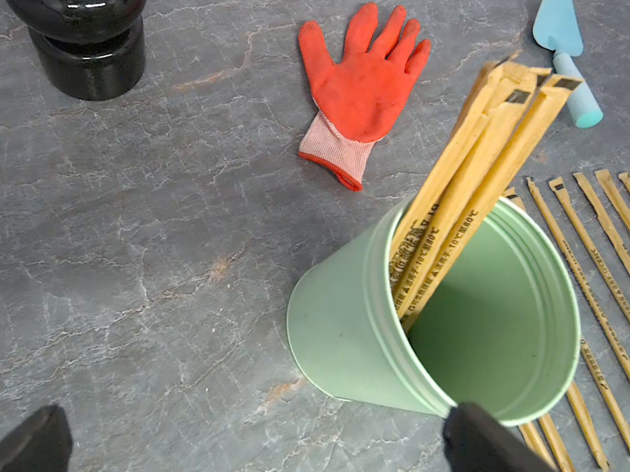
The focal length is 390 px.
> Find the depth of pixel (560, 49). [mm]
538 mm
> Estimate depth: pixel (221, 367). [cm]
29.6 cm
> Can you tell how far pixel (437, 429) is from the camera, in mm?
345 mm
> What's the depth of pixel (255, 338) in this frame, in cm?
31.1 cm
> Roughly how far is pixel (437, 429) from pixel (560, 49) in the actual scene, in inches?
18.3 in
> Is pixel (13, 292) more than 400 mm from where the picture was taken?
No
